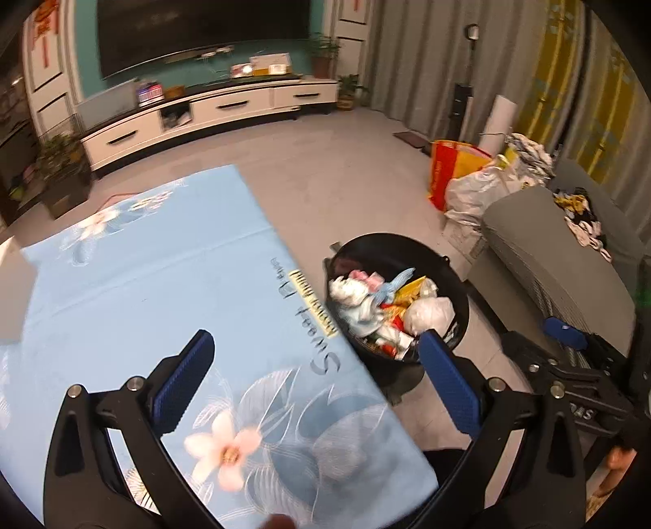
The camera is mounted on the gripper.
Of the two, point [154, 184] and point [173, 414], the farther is point [154, 184].
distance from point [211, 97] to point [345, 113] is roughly 123.6 centimeters
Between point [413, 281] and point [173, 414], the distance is 43.6 centimeters.
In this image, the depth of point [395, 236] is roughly 39.5 centimeters.
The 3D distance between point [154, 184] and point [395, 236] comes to 138.9 centimeters.
